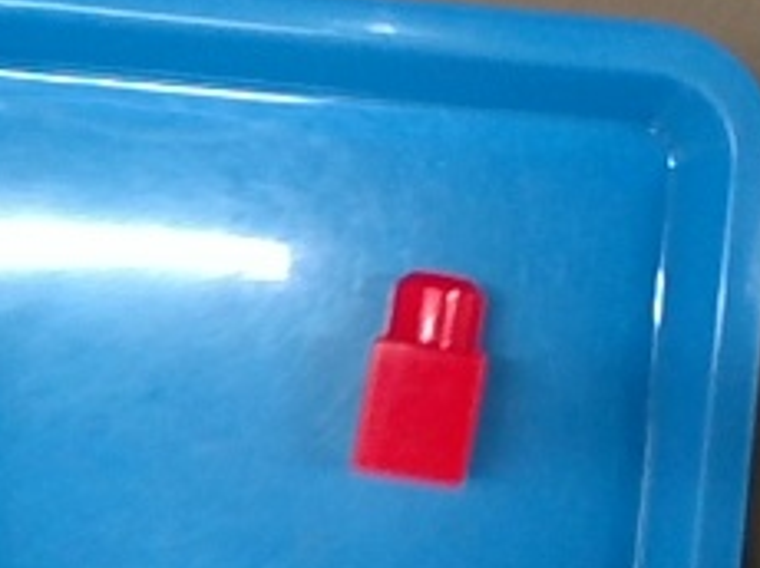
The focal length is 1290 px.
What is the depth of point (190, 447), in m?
0.37
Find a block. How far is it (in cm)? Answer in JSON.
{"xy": [421, 378], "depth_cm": 34.8}
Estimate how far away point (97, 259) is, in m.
0.37
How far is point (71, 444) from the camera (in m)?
0.37
